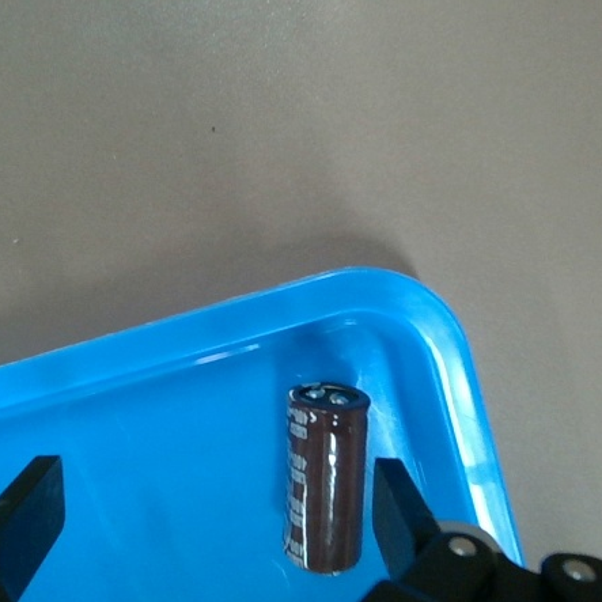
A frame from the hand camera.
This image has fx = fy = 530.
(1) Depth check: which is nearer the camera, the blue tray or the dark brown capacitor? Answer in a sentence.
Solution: Between the blue tray and the dark brown capacitor, the one more in the foreground is the dark brown capacitor.
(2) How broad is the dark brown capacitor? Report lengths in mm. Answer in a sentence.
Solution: The span of the dark brown capacitor from edge to edge is 27 millimetres.
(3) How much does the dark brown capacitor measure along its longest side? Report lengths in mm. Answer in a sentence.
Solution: Measured end to end, the dark brown capacitor is approximately 67 millimetres.
